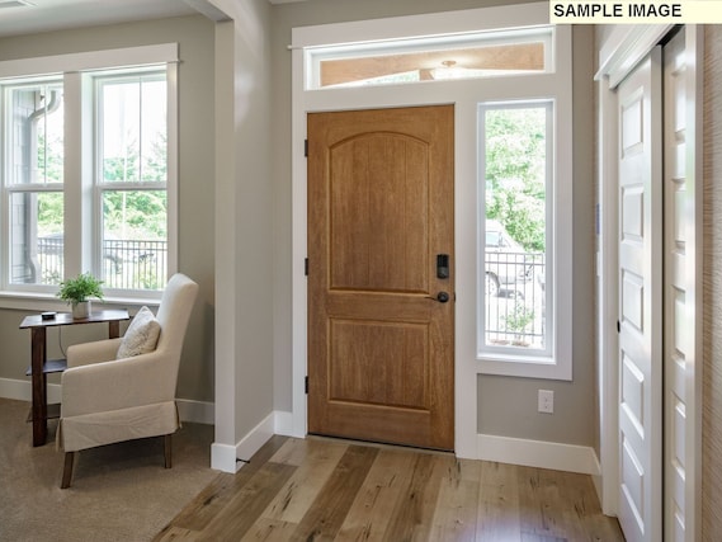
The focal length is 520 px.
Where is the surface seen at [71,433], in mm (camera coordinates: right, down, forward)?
(-1423, 799, 2523)

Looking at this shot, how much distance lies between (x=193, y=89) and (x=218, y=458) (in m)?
2.32

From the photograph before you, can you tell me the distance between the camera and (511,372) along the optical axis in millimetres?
2924

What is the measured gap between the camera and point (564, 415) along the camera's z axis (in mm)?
2877

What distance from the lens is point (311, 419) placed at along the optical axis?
10.7ft

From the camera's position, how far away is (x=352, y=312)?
10.4ft

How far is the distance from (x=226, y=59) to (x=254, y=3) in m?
0.50

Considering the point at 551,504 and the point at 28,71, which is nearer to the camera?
the point at 551,504

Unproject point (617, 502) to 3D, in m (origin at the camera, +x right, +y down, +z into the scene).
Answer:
(1.15, 1.04, 2.40)

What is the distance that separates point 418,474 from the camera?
2788mm

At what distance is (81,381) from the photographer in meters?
2.54

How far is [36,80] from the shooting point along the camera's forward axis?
379 cm

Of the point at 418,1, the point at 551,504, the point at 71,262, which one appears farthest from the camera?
the point at 71,262

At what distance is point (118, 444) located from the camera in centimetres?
306

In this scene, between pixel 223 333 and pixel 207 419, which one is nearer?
pixel 223 333

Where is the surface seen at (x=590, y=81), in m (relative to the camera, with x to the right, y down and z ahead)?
(1.19, -0.98, 2.75)

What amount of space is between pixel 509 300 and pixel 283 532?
1705 millimetres

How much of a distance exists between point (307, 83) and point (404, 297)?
1.43 m

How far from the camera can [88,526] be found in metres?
2.23

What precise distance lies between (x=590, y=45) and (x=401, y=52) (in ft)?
3.33

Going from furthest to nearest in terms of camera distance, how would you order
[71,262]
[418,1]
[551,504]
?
[71,262] → [418,1] → [551,504]

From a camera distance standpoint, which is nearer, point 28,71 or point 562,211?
point 562,211

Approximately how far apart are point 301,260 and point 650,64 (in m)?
2.06
